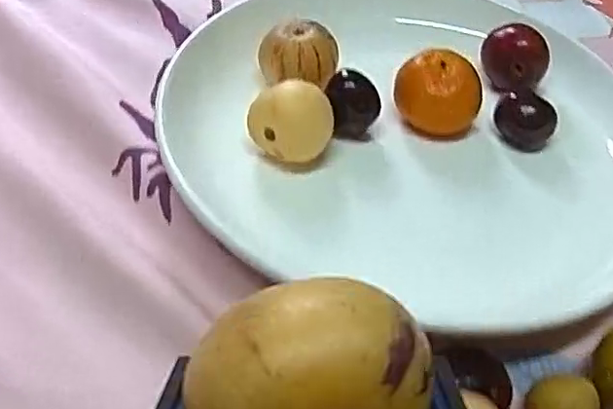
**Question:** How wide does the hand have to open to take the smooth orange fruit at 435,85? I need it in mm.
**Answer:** Around 44 mm, I'd say.

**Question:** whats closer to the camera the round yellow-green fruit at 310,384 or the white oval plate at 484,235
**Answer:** Going with the round yellow-green fruit.

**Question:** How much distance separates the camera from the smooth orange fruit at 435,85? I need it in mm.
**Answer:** 283 mm or so.

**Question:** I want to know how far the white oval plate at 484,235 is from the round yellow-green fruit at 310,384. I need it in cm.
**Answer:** Best guess: 18.9 cm.

